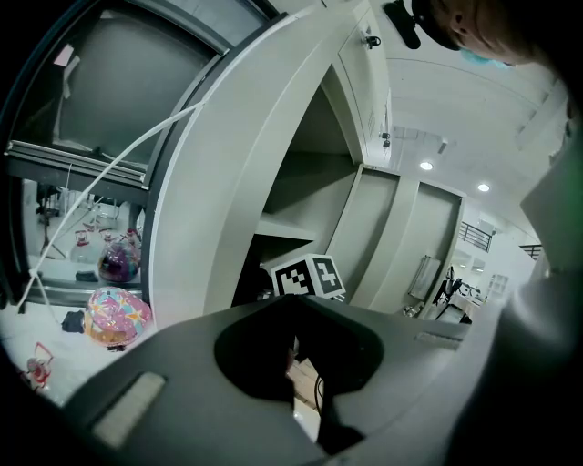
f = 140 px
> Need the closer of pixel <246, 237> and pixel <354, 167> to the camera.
pixel <246, 237>
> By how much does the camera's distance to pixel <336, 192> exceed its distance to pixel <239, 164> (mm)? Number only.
251
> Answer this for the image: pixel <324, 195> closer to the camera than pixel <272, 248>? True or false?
True.
